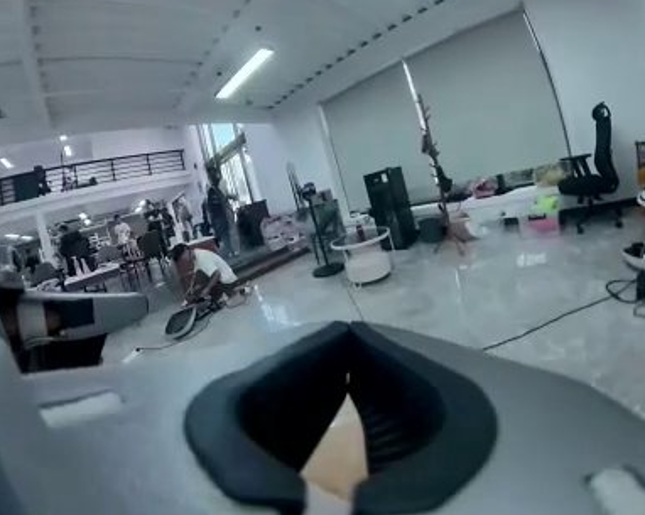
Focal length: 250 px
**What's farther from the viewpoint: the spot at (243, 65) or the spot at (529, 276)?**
the spot at (243, 65)

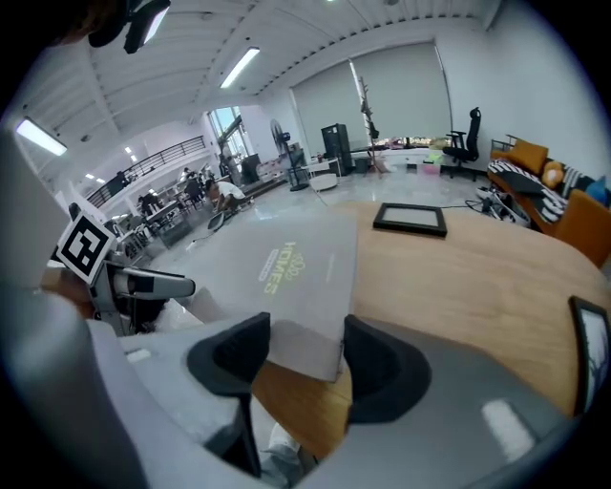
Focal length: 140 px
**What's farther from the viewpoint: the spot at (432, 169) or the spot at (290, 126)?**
the spot at (290, 126)

